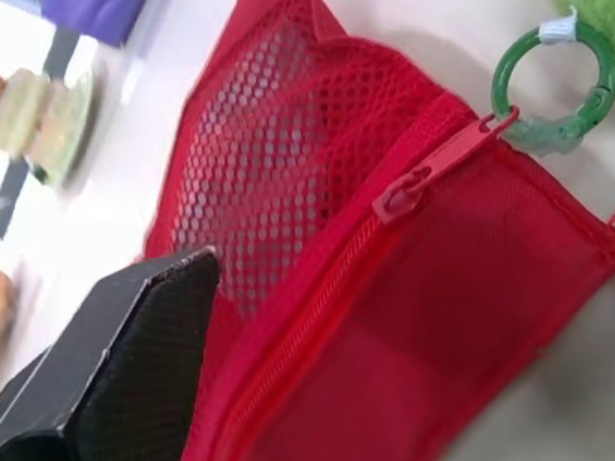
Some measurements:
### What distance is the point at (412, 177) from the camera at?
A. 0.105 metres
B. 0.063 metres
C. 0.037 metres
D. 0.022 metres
A. 0.105 metres

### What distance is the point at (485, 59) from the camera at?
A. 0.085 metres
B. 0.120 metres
B. 0.120 metres

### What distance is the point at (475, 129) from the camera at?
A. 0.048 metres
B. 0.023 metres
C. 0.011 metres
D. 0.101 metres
D. 0.101 metres

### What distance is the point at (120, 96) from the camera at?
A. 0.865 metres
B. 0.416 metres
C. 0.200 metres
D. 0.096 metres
B. 0.416 metres

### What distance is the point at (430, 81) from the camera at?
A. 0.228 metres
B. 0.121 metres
B. 0.121 metres

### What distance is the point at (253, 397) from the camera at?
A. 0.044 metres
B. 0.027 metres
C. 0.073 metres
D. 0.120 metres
D. 0.120 metres

